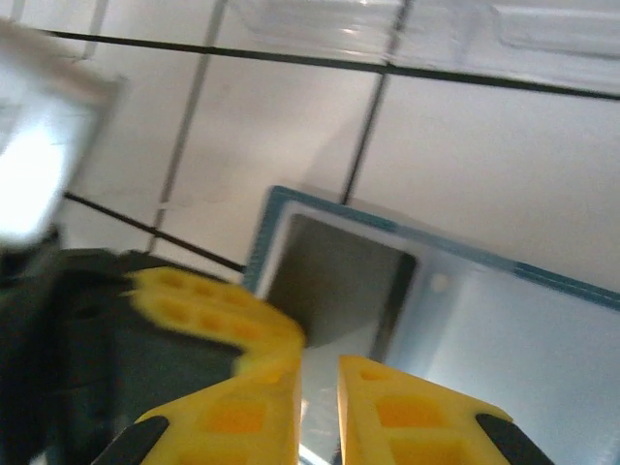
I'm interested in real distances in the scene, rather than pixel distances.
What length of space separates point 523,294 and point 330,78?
115 mm

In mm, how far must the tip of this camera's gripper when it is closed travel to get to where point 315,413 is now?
64

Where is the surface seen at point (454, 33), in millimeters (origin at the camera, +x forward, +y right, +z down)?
(144, 55, -77)

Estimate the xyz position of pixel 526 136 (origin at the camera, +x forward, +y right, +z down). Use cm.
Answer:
(13.2, 7.5, -3.5)

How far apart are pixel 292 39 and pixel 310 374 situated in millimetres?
148

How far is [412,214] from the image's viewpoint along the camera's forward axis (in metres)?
0.147

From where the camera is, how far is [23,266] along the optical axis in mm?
121

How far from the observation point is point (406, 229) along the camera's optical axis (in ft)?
0.480

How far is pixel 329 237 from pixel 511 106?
8.1cm

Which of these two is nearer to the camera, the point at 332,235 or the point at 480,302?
the point at 480,302

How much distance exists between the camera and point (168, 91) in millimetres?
209

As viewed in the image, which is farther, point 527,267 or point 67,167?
point 527,267

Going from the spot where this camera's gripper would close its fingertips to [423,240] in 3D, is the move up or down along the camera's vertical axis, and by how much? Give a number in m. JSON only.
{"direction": "up", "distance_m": 0.033}

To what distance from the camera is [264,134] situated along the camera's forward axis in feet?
0.589

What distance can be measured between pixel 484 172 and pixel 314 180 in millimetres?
68

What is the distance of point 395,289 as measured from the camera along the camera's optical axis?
137mm

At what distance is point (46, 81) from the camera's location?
74 millimetres

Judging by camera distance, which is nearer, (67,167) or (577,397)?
(67,167)

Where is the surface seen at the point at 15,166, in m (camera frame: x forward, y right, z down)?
(0.080, -0.062, -0.015)

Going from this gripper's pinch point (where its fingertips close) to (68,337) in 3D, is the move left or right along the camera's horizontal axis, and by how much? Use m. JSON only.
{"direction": "left", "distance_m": 0.065}

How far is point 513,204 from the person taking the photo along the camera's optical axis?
0.132 meters

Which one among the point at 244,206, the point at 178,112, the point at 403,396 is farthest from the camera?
the point at 178,112

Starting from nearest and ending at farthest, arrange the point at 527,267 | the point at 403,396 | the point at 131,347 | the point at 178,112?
the point at 403,396 → the point at 131,347 → the point at 527,267 → the point at 178,112

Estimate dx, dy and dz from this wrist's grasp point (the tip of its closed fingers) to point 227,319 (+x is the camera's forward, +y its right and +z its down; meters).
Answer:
(0.035, -0.030, -0.007)

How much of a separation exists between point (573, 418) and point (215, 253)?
15.2 cm

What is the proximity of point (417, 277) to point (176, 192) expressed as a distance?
0.432 feet

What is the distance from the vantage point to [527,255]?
0.129 metres
